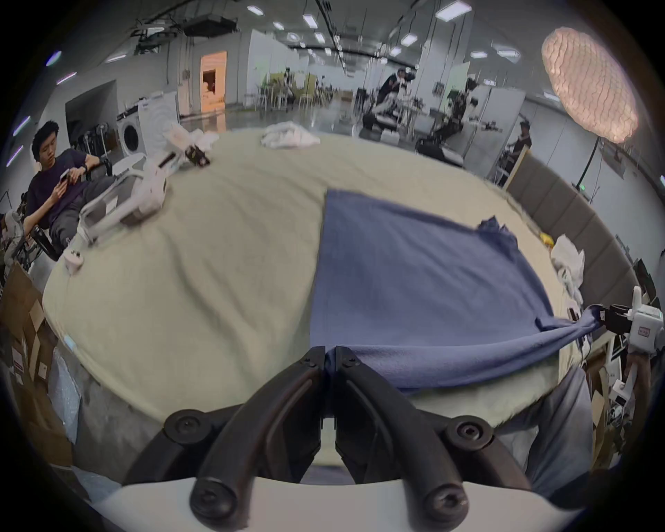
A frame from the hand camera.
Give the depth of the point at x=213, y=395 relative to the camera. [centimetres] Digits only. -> 15.6
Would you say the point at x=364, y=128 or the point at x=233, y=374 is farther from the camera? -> point at x=364, y=128
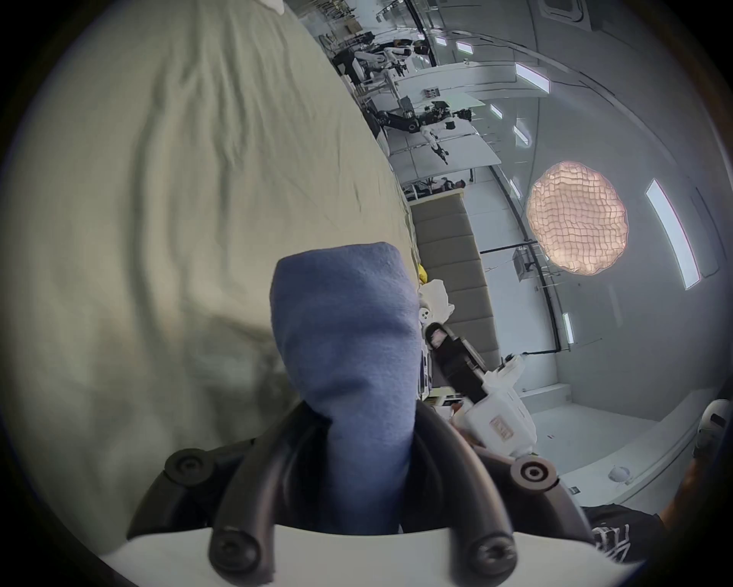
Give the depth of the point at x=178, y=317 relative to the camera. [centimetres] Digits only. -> 10.0
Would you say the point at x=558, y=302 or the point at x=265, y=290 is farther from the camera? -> point at x=558, y=302
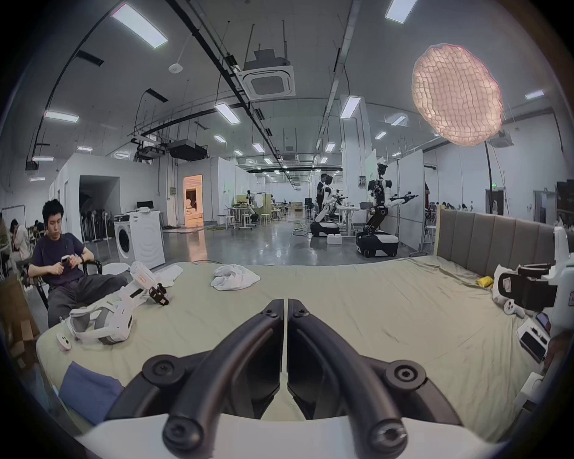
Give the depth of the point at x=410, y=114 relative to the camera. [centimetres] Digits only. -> 470.1
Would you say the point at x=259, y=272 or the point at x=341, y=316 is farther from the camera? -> point at x=259, y=272
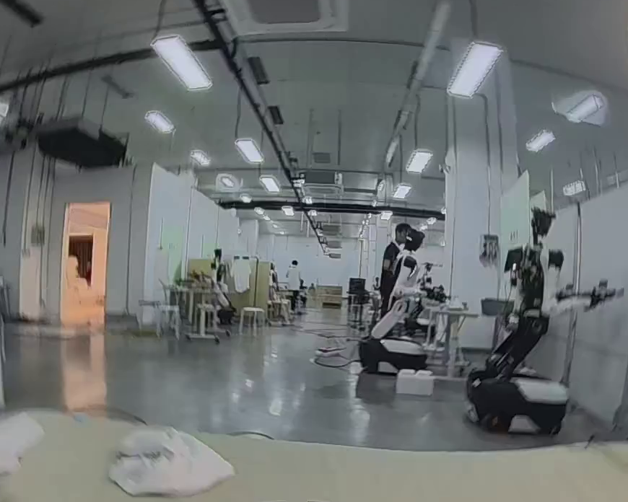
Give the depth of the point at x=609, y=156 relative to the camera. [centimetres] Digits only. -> 660.9
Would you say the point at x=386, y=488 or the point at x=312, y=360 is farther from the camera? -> point at x=312, y=360
